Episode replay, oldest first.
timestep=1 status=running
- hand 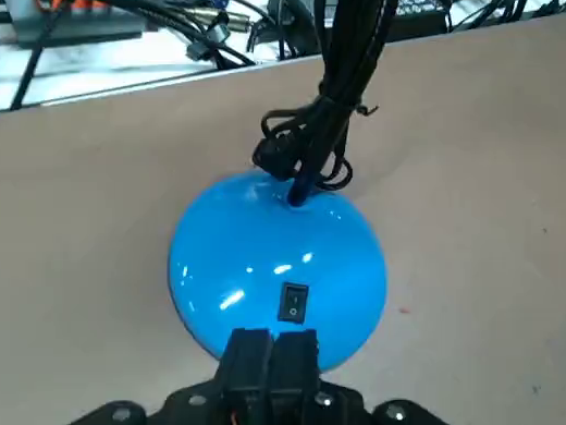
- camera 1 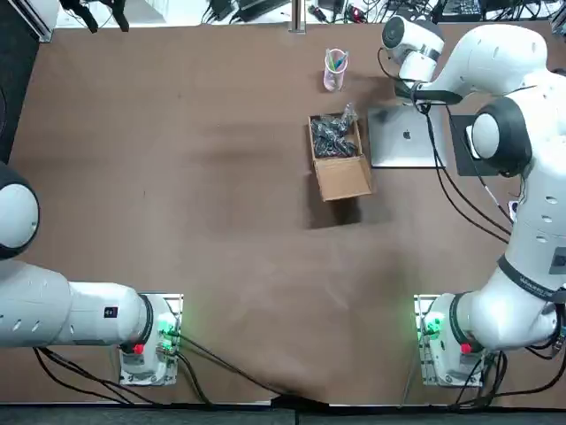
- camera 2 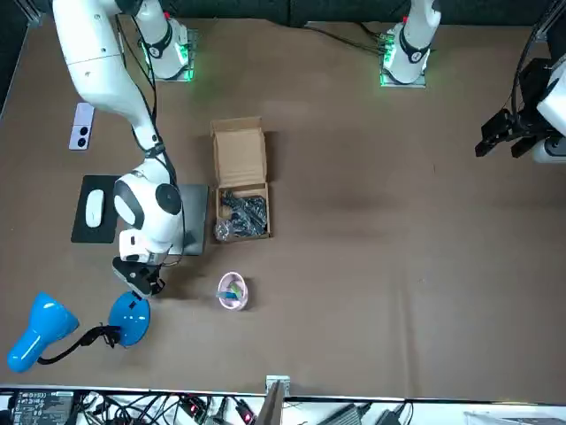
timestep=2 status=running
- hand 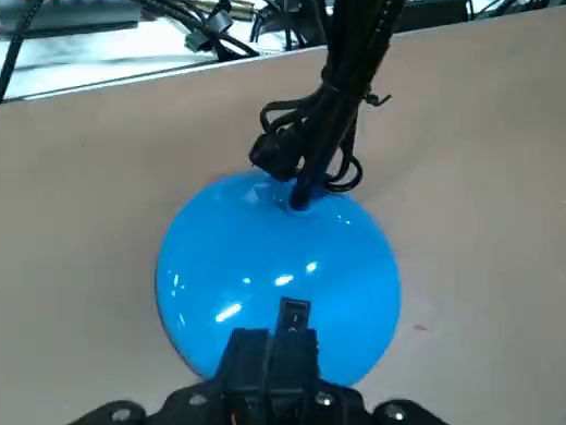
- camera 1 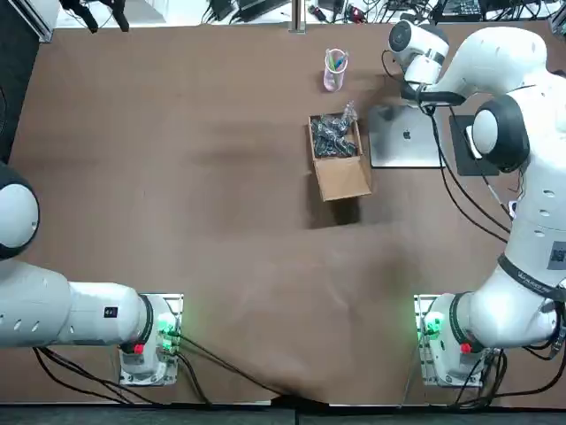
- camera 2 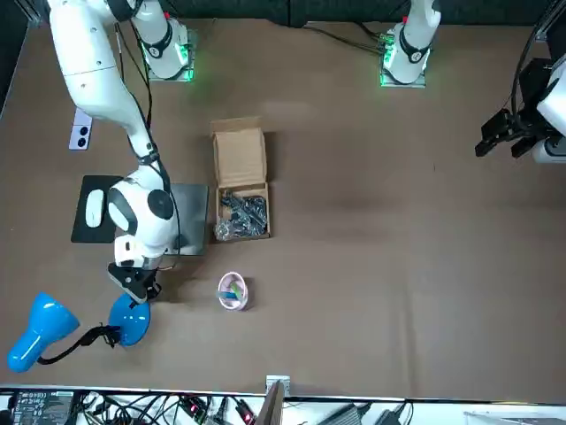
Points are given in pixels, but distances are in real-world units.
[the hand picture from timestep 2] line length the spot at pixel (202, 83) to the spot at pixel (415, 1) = 22.5 cm
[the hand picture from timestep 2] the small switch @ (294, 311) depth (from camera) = 19.9 cm
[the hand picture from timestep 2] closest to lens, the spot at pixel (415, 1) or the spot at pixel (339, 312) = the spot at pixel (339, 312)
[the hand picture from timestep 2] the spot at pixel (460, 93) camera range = 37.4 cm
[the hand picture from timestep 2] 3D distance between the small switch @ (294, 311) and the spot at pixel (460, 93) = 28.0 cm
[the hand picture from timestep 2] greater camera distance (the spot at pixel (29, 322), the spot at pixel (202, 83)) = the spot at pixel (202, 83)
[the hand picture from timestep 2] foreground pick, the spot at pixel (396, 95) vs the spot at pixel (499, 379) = the spot at pixel (499, 379)
